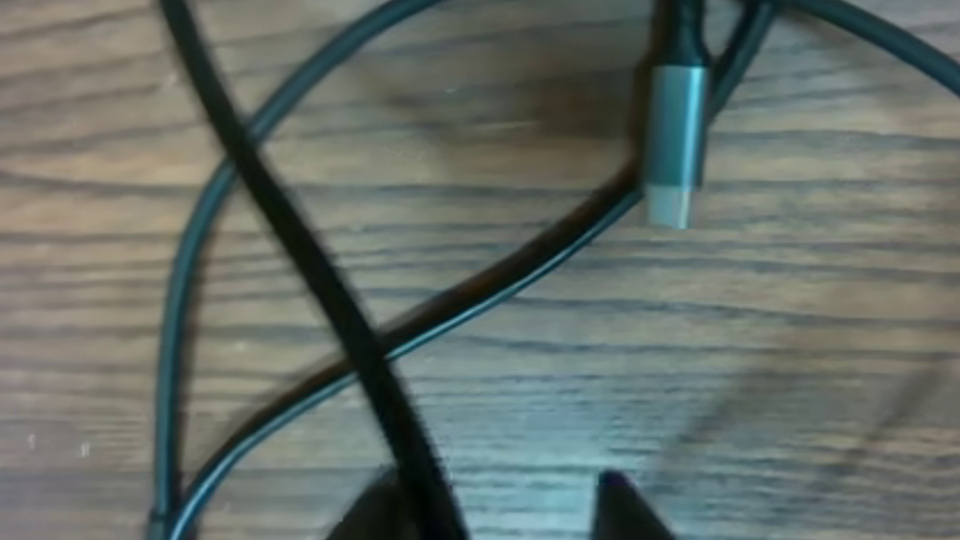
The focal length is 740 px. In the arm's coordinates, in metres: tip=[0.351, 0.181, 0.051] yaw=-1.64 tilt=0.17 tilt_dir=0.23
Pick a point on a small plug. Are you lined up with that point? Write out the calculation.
Small plug: pixel (675, 147)
Spot straight below the gripper: (534, 328)
Error right in the image ≈ 0.025 m
Error up in the image ≈ 0.039 m
Image right, in the arm's axes = (cos(yaw), sin(yaw)) = (cos(-1.64), sin(-1.64)) = (-0.069, -0.998)
Image up, in the arm's axes = (-sin(yaw), cos(yaw)) = (0.998, -0.069)
Move = error right · image right + error up · image up = 0.025 · (-0.069, -0.998) + 0.039 · (0.998, -0.069) = (0.037, -0.028) m
Goal = tip + move = (0.351, 0.181) + (0.037, -0.028) = (0.388, 0.153) m
Length of the move = √(0.037² + (-0.028)²) = 0.046 m
Lined up (within 0.02 m)? 0.046 ≥ 0.02, so no
